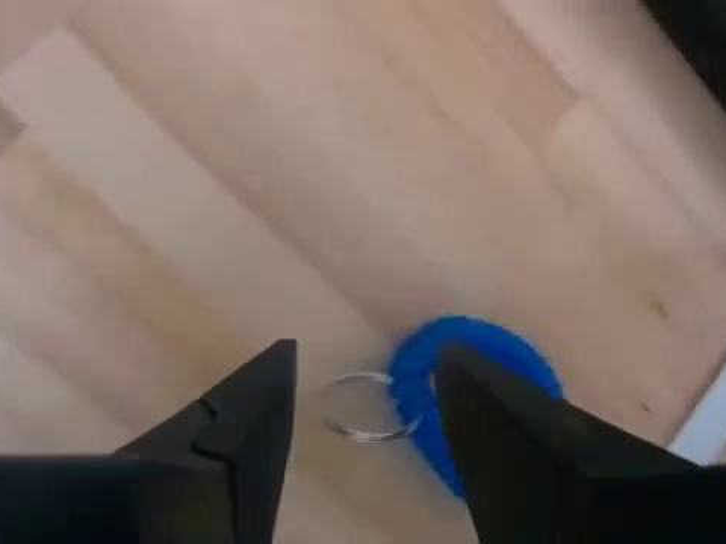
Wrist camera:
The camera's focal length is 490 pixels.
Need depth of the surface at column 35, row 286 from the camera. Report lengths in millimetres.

approximately 104 millimetres

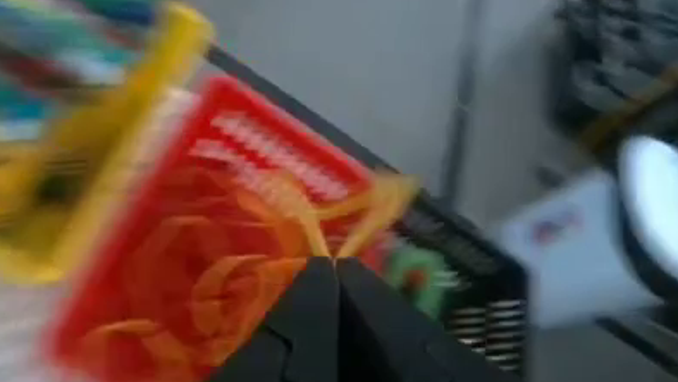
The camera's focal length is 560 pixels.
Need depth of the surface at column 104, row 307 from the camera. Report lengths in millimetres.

approximately 232 millimetres

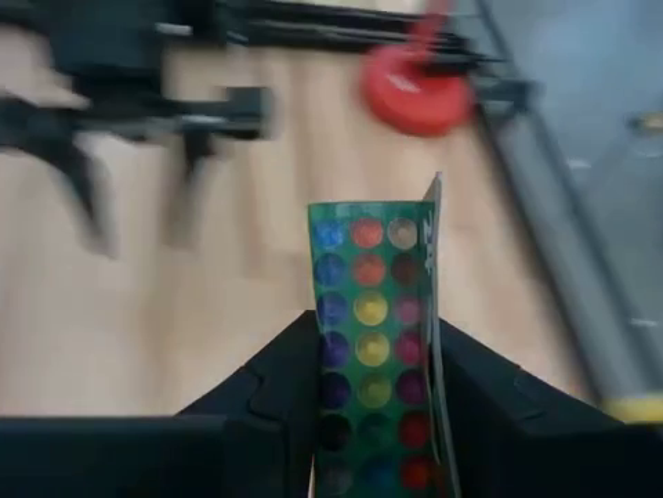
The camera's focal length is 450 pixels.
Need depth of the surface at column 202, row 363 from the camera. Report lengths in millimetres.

approximately 375 millimetres

